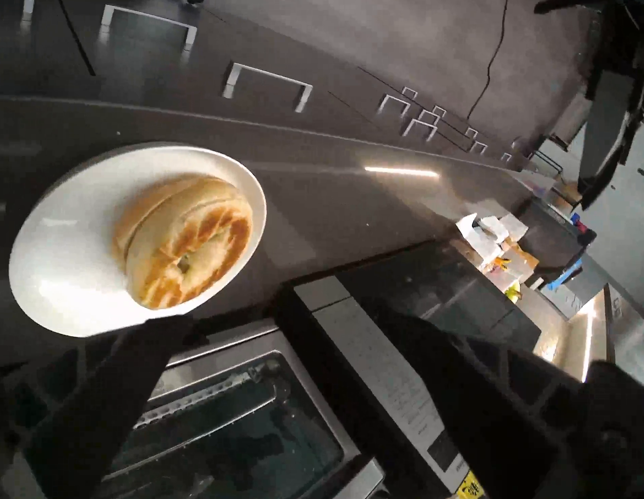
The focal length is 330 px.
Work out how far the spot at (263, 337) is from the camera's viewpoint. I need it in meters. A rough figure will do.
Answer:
I'd estimate 0.37 m.
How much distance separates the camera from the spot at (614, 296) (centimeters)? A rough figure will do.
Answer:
Maybe 155 cm.
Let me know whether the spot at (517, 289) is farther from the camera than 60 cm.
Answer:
yes
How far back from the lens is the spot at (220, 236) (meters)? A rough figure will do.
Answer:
That's 0.22 m.
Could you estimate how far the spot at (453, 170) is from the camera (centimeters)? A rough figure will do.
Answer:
That's 54 cm.
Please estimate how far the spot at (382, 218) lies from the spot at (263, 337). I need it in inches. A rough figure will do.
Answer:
~10 in
